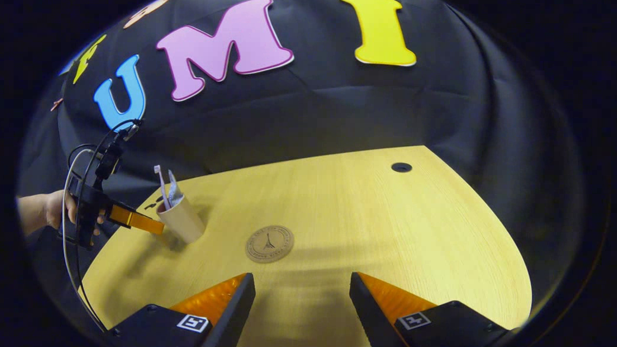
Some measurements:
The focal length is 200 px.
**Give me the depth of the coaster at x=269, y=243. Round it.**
The camera is 0.31m from the coaster at x=269, y=243.

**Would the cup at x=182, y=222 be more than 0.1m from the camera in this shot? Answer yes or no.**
yes

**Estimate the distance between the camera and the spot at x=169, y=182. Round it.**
0.68m from the camera.

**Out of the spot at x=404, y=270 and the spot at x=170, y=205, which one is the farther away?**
I'd go with the spot at x=170, y=205.

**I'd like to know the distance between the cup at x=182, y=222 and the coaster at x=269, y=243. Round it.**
My estimate is 0.19m.

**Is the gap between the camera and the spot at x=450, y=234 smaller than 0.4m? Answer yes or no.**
yes

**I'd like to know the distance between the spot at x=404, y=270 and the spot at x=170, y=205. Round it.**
The distance is about 0.45m.

